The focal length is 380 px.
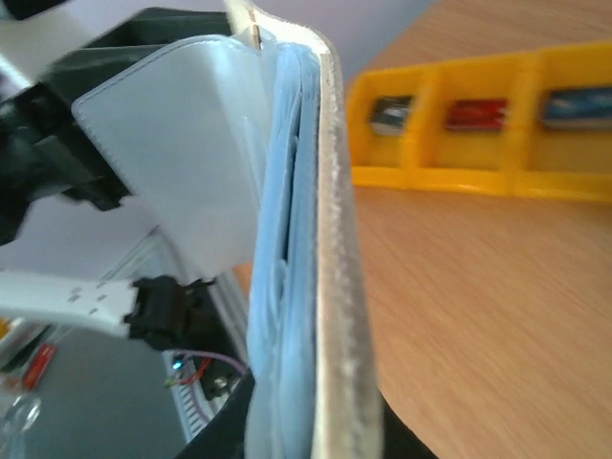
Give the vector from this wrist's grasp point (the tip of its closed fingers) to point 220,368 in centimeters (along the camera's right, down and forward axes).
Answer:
(-12.1, 17.2, 44.9)

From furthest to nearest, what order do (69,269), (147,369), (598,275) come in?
(69,269) > (147,369) > (598,275)

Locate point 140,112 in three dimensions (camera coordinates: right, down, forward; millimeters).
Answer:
(-71, -50, 162)

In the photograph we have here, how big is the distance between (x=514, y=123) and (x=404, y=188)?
15.2cm

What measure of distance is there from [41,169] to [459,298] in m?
0.42

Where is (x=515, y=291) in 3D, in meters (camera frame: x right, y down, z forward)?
(0.233, 0.071, 0.409)

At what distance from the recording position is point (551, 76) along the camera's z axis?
1.508ft

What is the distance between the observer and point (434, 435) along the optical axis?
0.38 m

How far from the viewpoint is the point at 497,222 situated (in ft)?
1.49

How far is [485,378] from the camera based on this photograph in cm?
38.5

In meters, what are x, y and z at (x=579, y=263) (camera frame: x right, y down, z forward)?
(0.290, 0.039, 0.392)

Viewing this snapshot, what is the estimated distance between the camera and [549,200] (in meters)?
0.44

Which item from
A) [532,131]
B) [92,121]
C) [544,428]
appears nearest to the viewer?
[92,121]

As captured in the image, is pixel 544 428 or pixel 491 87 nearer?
pixel 544 428

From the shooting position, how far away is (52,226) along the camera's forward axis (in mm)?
695

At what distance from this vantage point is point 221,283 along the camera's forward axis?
635mm

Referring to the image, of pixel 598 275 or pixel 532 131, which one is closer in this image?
pixel 598 275

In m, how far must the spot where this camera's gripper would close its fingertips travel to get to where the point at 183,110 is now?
0.12

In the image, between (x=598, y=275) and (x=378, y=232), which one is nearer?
(x=598, y=275)

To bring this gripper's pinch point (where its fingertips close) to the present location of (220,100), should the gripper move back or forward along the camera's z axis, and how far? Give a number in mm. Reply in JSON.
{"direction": "forward", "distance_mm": 65}

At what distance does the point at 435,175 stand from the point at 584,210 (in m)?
0.17

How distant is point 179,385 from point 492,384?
17.05 inches

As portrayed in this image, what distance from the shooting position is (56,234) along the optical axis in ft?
2.32

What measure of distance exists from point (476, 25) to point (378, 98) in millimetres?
221

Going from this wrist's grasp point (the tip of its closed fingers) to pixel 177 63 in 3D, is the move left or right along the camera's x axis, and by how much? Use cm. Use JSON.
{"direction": "left", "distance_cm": 5.2}

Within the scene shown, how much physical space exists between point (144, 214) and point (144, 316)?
1.190 ft

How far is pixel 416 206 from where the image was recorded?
0.52 m
